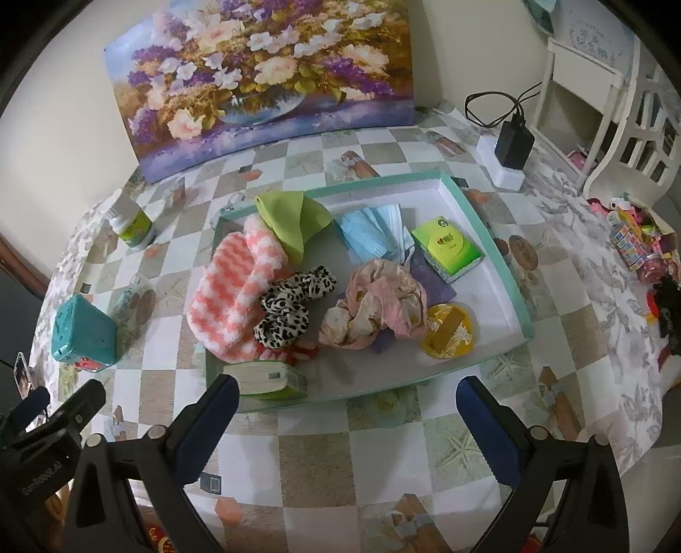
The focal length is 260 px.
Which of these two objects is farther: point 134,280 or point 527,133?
point 134,280

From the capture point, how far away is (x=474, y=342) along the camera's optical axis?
21.8 cm

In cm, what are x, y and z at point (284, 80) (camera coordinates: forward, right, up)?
(32.7, -10.6, 38.3)

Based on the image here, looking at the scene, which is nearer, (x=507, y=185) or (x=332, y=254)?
(x=332, y=254)

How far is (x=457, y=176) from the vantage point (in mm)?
325

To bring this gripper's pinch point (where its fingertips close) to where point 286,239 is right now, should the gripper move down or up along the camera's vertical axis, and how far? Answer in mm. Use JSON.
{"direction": "up", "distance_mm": 89}

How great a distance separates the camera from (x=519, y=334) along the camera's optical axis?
0.207 m

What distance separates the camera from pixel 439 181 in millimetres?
299

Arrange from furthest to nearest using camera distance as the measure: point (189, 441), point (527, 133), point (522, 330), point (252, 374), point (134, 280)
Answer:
point (134, 280) > point (527, 133) > point (522, 330) > point (252, 374) > point (189, 441)

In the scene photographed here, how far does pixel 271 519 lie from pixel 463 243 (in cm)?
31.3

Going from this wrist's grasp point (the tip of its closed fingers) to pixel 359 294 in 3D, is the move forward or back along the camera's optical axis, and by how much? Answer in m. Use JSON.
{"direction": "forward", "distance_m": 0.072}

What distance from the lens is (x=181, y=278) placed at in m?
0.290

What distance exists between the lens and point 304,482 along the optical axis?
17.6cm

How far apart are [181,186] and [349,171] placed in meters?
0.325

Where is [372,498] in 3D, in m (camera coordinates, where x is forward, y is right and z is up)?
(0.165, 0.022, -0.160)

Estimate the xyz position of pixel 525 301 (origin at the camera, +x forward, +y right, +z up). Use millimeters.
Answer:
(233, 194, -2)

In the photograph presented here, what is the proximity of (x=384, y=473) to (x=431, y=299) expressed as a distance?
0.515 feet

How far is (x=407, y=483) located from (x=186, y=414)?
179 millimetres

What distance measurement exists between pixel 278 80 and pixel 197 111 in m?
0.168

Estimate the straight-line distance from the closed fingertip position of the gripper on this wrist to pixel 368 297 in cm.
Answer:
7.1

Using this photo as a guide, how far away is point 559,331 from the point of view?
0.214 metres

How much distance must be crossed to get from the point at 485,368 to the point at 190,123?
0.609 metres

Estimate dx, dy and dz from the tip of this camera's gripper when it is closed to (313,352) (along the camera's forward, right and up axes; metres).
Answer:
(0.092, -0.028, -0.009)

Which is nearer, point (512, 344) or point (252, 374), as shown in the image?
point (252, 374)

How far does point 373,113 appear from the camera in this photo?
391 mm

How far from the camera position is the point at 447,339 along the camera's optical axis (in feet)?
0.679

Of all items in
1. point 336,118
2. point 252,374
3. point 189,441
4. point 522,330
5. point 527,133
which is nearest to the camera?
point 189,441
